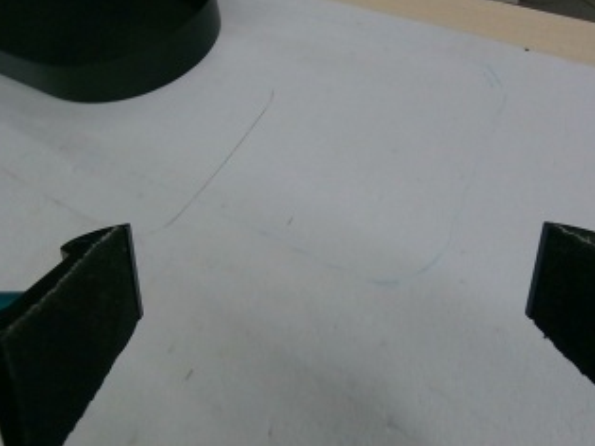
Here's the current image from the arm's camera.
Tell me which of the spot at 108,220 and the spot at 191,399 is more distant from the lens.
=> the spot at 108,220
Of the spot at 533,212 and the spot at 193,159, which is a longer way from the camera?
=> the spot at 193,159
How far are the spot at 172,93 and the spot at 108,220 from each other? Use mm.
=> 101mm
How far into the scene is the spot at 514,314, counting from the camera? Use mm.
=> 184mm
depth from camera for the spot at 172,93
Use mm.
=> 273mm
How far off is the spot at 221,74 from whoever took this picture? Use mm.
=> 280mm
